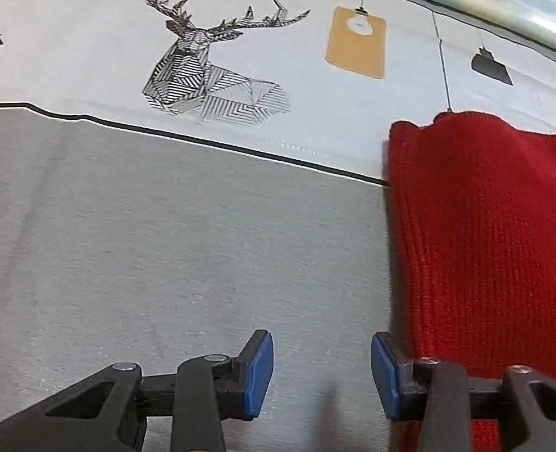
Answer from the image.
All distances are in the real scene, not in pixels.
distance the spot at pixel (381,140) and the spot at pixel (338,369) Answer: Around 0.191 metres.
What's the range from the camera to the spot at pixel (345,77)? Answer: Around 0.368 metres.
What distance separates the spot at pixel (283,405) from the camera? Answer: Around 0.222 metres.
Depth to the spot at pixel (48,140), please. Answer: Around 0.289 metres.
